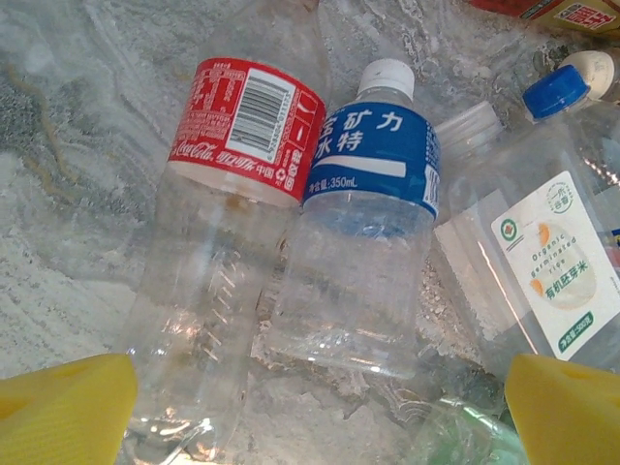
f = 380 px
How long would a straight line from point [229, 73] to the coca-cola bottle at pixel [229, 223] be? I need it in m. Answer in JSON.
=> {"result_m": 0.081}
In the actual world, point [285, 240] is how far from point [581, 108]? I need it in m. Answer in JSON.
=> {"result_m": 0.199}
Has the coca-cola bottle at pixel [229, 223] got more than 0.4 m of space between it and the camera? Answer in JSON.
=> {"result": false}
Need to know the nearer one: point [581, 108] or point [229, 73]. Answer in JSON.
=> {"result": "point [229, 73]"}
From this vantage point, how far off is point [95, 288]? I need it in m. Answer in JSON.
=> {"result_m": 0.188}
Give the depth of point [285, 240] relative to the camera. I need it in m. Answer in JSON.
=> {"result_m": 0.211}
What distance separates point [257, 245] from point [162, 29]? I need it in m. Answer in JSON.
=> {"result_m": 0.124}
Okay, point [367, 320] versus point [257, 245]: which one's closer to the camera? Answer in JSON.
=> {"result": "point [367, 320]"}
